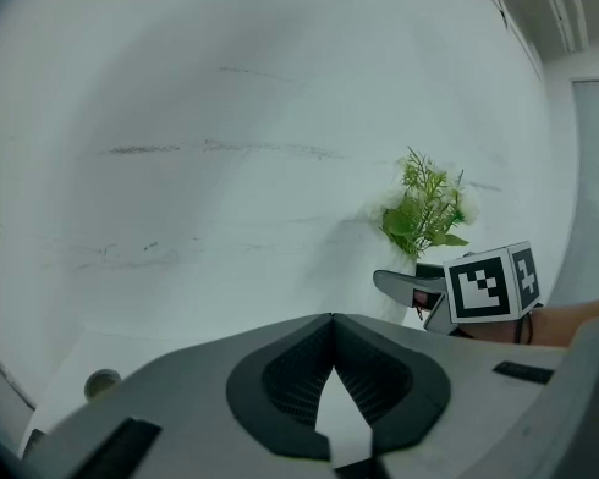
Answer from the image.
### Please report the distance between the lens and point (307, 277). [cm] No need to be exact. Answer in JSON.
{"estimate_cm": 34}

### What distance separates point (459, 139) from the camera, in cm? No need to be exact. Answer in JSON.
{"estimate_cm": 33}

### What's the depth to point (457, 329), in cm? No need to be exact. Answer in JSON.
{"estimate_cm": 12}

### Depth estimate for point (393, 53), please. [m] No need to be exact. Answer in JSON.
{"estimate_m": 0.24}

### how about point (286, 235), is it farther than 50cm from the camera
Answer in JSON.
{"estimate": false}

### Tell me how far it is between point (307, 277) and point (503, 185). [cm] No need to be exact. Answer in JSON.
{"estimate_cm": 86}

